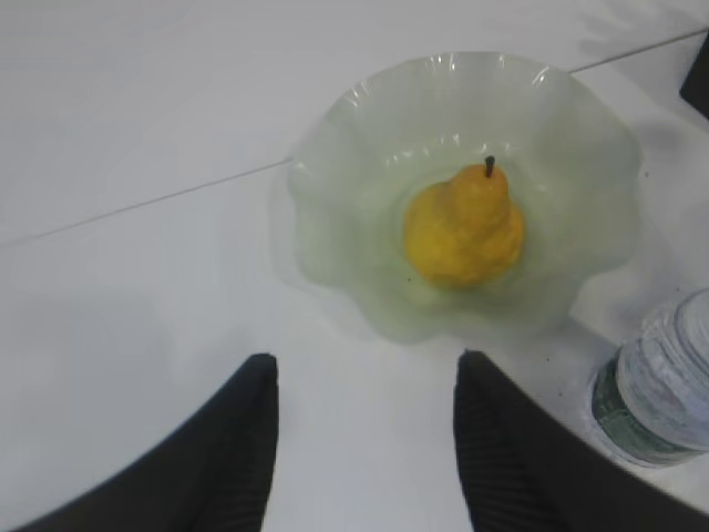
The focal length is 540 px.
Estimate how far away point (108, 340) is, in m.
0.399
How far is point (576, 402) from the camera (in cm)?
32.3
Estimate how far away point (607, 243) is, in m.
0.319
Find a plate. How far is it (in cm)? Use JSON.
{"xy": [366, 122], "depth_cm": 40.1}
